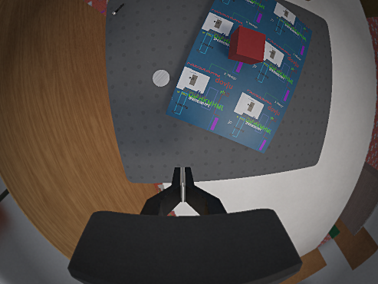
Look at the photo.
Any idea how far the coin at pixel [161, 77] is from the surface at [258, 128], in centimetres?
14 centimetres
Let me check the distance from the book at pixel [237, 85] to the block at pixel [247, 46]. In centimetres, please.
5 centimetres
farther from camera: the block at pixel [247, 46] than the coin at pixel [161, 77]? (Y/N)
N
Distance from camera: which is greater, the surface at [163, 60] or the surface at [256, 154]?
the surface at [256, 154]
